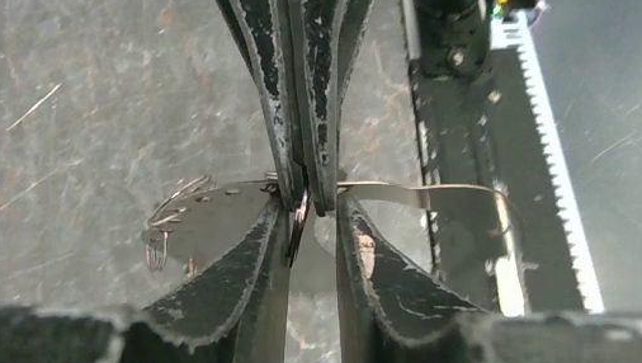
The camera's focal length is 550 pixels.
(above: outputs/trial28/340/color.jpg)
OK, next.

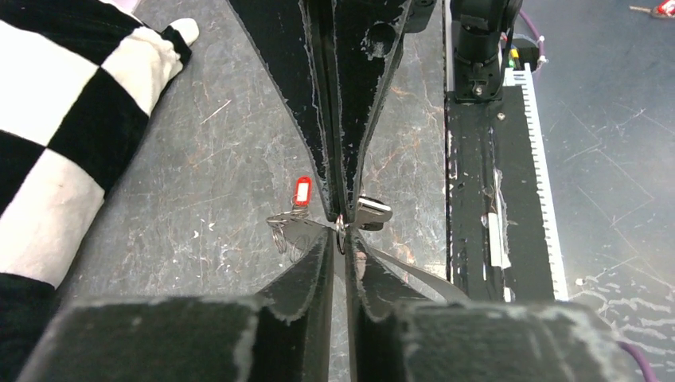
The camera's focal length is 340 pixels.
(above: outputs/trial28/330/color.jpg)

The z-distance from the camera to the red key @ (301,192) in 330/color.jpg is 49.7cm.
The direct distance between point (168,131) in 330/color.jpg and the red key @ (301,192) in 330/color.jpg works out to 29.0cm.
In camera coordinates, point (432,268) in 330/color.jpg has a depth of 42.4cm.
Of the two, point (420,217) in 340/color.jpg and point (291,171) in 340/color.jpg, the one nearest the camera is point (291,171) in 340/color.jpg.
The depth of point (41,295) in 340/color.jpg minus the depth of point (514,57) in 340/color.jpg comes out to -7.7cm.
